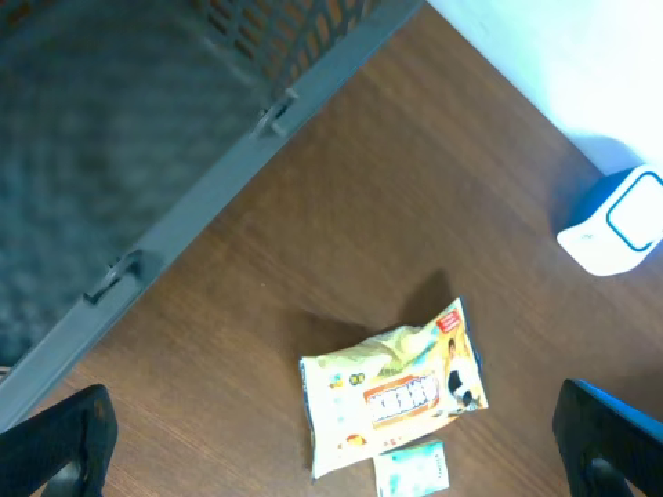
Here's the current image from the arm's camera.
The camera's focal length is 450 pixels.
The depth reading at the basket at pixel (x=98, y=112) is 428 mm.
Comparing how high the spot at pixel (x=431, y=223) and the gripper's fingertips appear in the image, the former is higher.
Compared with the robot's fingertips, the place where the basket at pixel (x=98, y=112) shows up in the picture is higher.
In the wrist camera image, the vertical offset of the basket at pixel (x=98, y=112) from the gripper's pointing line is 2 mm up.
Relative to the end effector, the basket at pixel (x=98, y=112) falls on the left.
